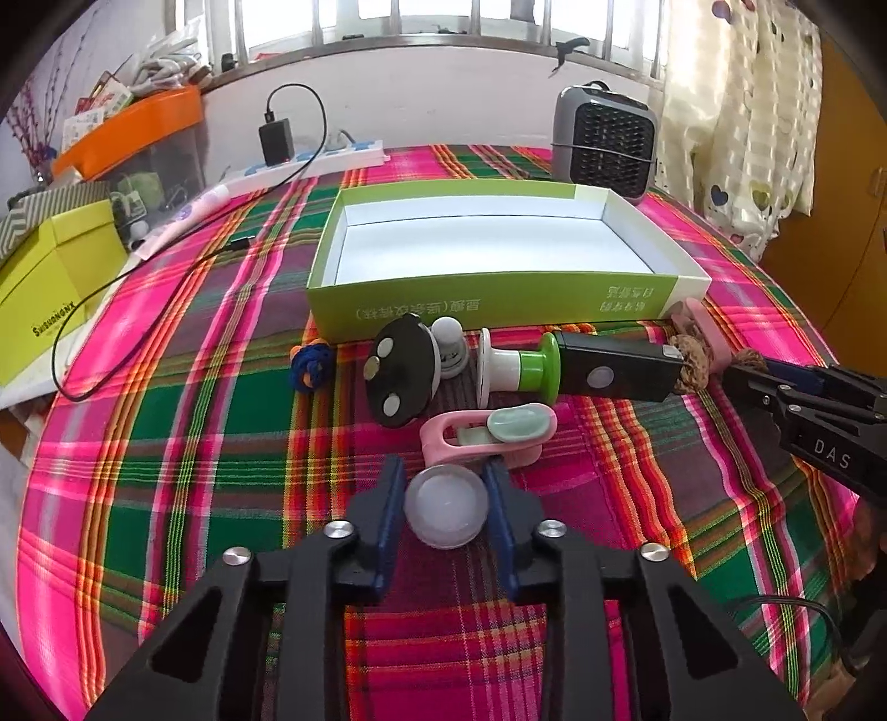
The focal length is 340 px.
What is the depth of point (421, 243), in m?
0.237
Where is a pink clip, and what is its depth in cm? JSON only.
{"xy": [475, 441], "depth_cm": 11.6}
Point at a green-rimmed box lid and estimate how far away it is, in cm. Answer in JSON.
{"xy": [488, 254], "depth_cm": 22.7}
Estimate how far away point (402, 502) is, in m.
0.104
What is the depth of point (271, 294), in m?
0.203
